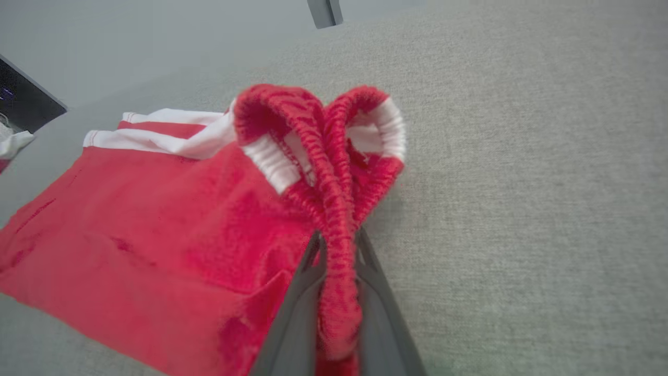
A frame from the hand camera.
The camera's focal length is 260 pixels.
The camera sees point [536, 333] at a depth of 8.8 centimetres.
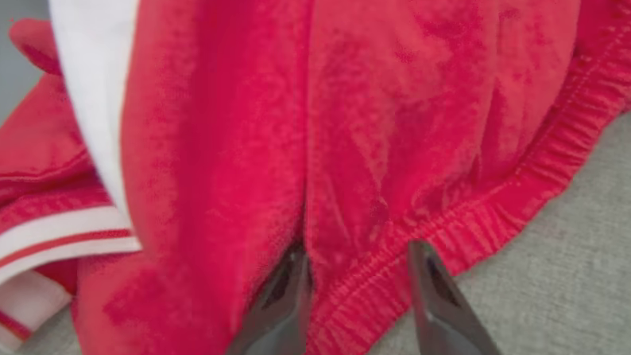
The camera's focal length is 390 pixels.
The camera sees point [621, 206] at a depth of 11.1 centimetres.
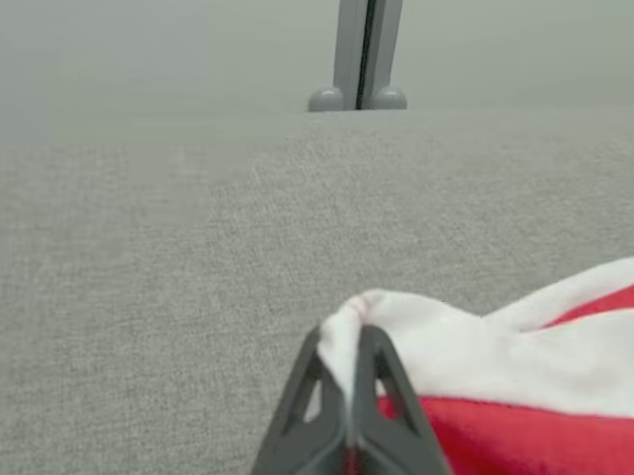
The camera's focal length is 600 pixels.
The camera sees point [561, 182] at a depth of 28.2 centimetres.
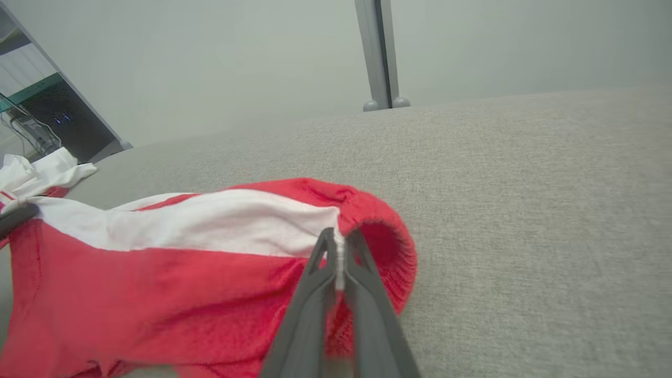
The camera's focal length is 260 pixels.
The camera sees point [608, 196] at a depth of 14.9 centimetres.
